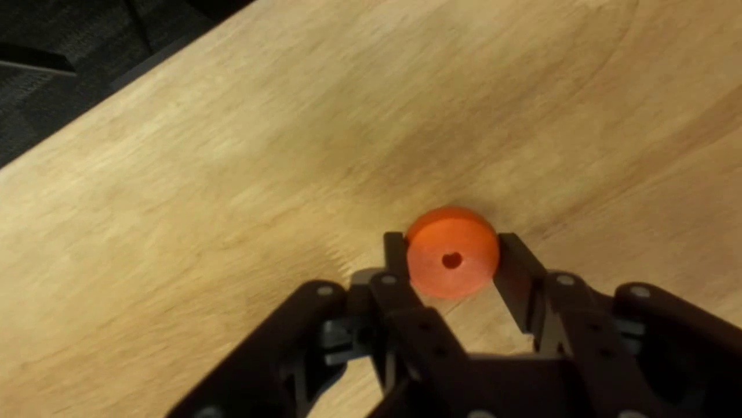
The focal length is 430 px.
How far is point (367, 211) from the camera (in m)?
0.185
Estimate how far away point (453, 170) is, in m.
0.184
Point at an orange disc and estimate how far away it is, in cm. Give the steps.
Position in the image: (452, 237)
Opposite edges: (452, 206), (454, 297)
Size in pixels = √((454 − 452)² + (297 − 206)²) = 91 px
True size ≈ 3.6 cm
Distance from the camera = focal length × true size / size in pixels = 430 × 3.6 / 91 = 17.0 cm
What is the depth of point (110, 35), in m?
0.930
